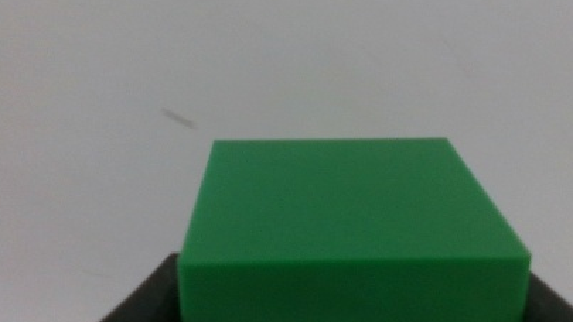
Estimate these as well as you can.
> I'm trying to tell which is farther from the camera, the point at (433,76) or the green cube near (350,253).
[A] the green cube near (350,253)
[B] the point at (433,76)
B
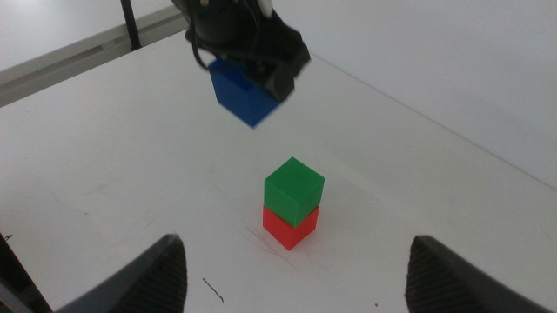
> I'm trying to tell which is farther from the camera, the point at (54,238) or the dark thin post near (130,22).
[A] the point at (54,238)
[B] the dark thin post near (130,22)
B
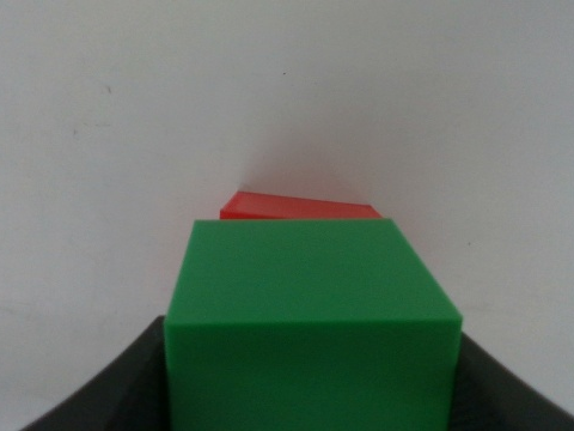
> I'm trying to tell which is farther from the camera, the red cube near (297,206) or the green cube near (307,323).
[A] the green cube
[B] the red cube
B
